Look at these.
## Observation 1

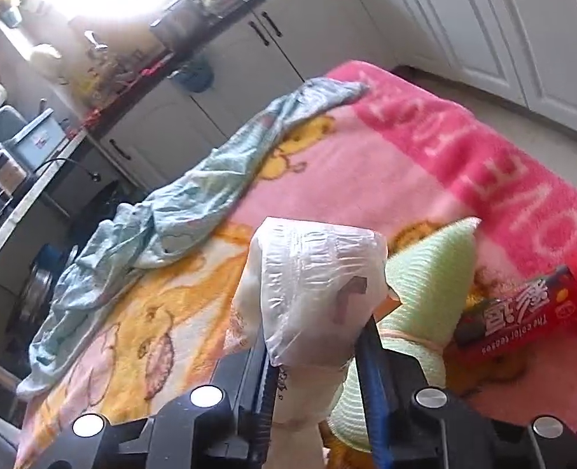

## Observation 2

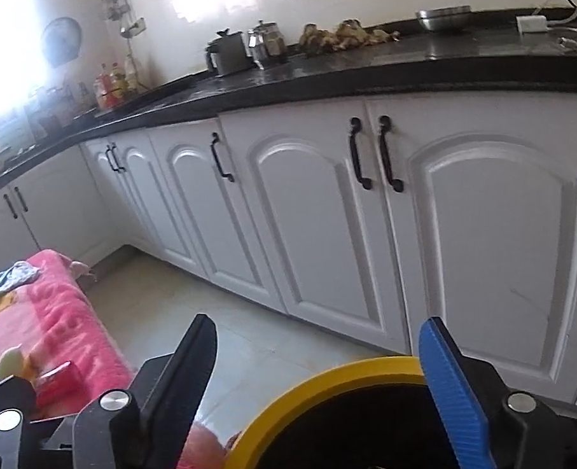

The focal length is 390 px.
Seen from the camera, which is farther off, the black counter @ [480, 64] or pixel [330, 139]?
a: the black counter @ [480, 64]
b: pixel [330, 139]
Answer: b
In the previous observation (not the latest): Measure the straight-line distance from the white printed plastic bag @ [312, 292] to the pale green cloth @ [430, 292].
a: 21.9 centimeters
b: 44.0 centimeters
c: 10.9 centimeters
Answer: c
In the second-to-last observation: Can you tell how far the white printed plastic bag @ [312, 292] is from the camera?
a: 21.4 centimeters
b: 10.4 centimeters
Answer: b
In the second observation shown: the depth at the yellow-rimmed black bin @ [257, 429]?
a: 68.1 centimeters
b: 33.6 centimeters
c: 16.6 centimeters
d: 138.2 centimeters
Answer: b
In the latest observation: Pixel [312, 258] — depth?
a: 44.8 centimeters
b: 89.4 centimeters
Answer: b
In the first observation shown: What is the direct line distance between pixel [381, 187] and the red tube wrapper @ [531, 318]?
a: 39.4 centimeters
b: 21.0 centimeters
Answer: b
